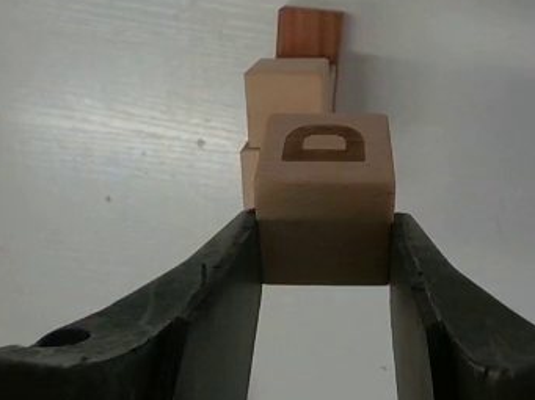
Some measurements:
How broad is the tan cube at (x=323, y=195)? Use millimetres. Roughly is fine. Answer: 30
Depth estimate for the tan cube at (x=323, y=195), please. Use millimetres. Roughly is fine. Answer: 135
